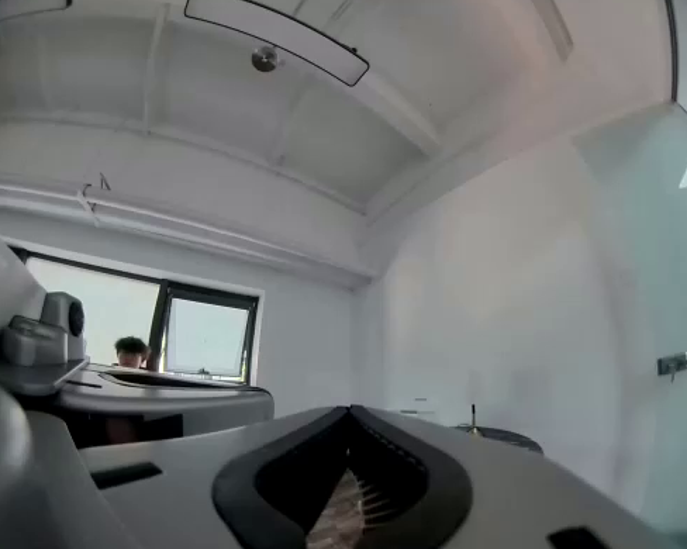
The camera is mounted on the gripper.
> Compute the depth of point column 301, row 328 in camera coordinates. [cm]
205.0 cm
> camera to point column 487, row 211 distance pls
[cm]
135.7 cm
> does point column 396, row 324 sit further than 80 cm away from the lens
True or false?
True
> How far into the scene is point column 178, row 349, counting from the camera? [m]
1.704 m
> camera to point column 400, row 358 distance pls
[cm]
169.8 cm
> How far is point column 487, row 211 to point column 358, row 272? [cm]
125.4 cm
